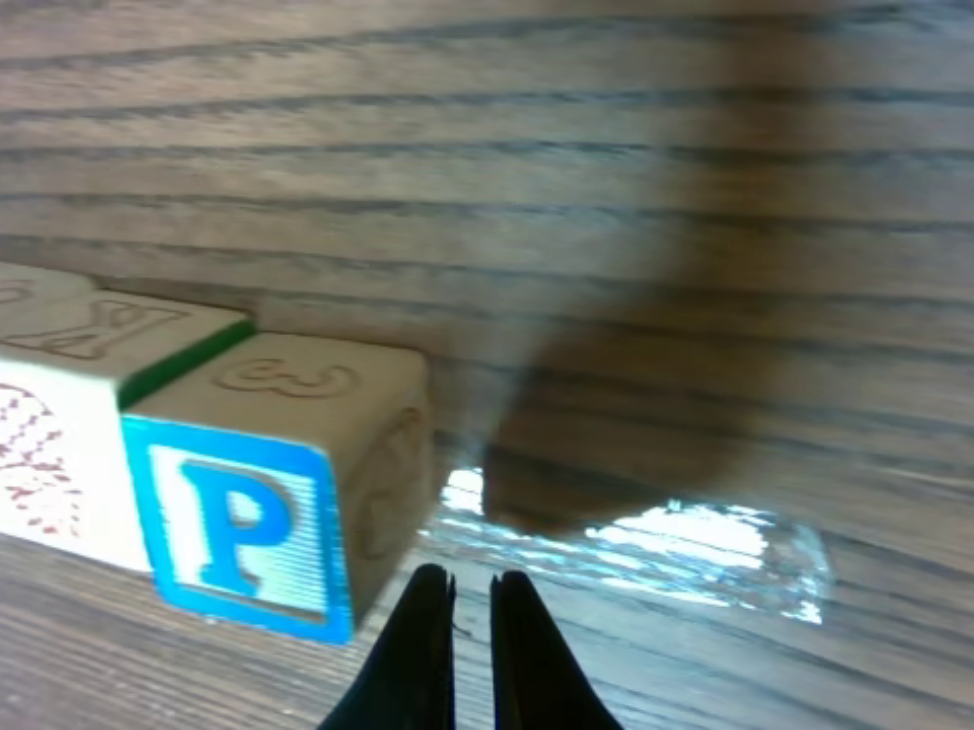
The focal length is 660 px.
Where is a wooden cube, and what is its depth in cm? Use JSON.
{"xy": [281, 443], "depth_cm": 7.5}
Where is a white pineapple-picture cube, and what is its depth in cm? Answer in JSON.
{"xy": [37, 378], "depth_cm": 8.2}
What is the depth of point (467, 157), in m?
0.087
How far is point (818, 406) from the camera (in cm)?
8.6
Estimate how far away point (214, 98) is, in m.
0.094
